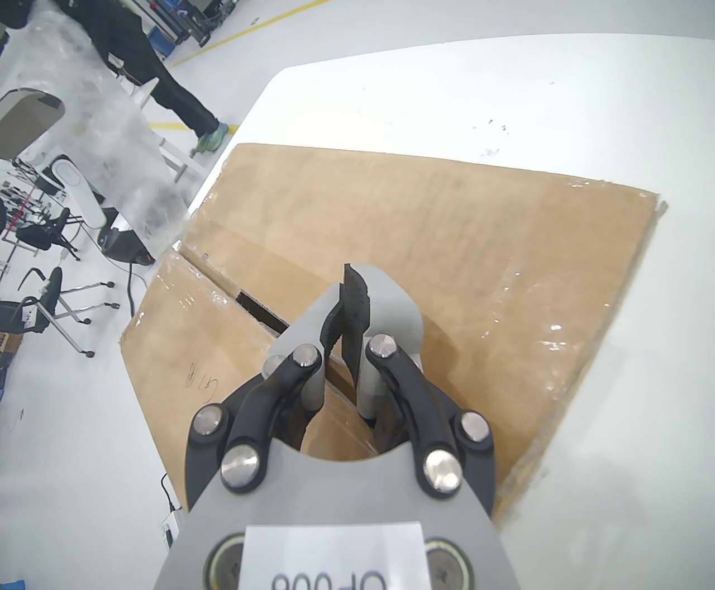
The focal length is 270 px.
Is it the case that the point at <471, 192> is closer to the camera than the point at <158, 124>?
Yes.
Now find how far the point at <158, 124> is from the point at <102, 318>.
Roughly 8.7 feet.
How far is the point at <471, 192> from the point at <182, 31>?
Roughly 20.3 feet.
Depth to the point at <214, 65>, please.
Roughly 10.2 feet.
